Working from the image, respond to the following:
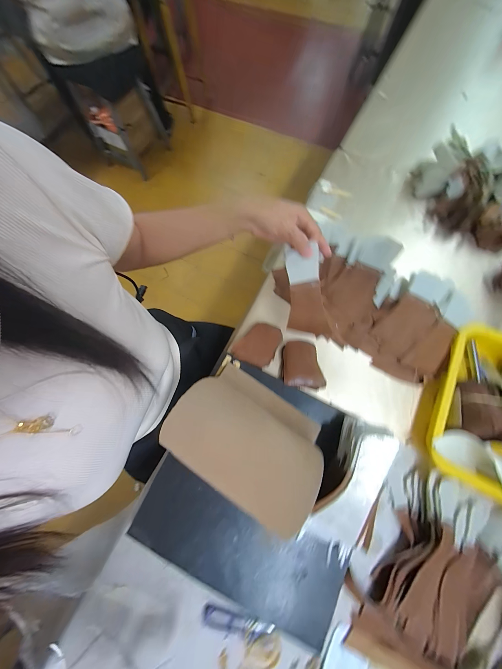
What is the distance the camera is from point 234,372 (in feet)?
1.283

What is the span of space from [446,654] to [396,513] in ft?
0.501

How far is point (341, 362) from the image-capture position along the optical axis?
436mm

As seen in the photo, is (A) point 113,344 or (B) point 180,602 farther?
(B) point 180,602

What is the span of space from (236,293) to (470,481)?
1216 mm

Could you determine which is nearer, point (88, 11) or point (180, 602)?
point (180, 602)

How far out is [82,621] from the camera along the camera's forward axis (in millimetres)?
319

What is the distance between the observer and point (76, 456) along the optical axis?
0.202m

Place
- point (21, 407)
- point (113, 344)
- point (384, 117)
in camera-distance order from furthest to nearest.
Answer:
point (384, 117) → point (113, 344) → point (21, 407)

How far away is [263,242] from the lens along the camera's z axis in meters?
1.216

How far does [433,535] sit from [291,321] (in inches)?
14.09

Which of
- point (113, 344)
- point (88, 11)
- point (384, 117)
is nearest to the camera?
point (113, 344)

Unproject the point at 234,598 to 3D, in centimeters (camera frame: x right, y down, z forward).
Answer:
(-2.2, 36.3, 31.4)

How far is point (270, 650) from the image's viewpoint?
30.9cm

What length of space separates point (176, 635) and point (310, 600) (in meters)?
0.192

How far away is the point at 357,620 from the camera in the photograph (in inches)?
12.53

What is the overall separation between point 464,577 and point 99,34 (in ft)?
6.387

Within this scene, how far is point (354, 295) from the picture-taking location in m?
0.425

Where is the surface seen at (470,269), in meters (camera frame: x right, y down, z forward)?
(0.460, -0.137, 0.479)

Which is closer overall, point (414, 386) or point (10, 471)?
point (10, 471)

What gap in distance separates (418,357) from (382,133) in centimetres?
60.1

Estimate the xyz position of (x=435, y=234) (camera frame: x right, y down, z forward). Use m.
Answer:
(0.403, -0.219, 0.499)

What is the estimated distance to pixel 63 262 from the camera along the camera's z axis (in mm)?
172
